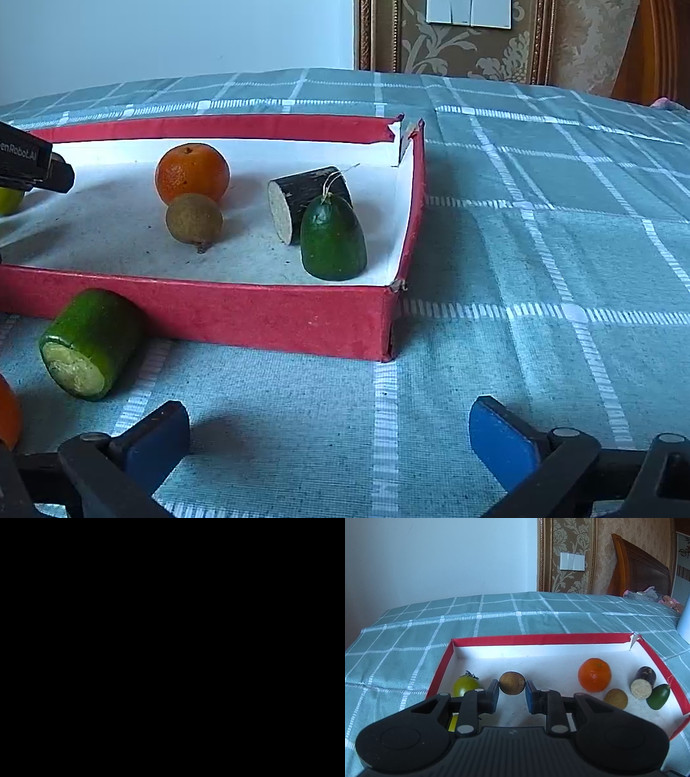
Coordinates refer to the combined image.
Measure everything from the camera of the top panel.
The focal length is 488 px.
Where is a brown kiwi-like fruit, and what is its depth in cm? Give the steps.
Location: (194, 220)
Edge pixels: (188, 244), (199, 195)
Span in the image = √((199 - 188)² + (244 - 195)²) = 50 px
True span ≈ 2.6 cm
Depth = focal length · true span / span in the image = 488 · 2.6 / 50 = 25.4 cm
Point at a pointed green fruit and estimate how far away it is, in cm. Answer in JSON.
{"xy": [333, 238], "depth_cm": 20.8}
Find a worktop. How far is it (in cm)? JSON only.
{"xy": [594, 313], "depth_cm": 20.0}
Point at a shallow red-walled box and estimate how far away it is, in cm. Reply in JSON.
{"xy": [231, 307], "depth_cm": 17.0}
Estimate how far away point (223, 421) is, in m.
0.158
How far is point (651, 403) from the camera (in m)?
0.157
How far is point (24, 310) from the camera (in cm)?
19.5
